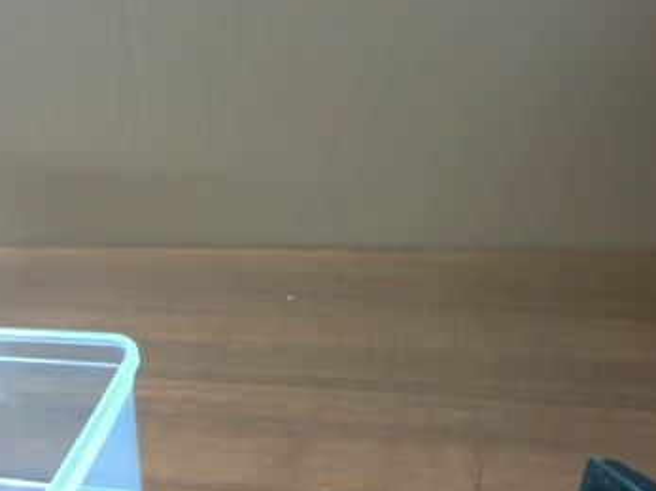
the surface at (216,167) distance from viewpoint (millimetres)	620
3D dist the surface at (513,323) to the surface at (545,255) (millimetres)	144
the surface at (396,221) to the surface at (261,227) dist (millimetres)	139
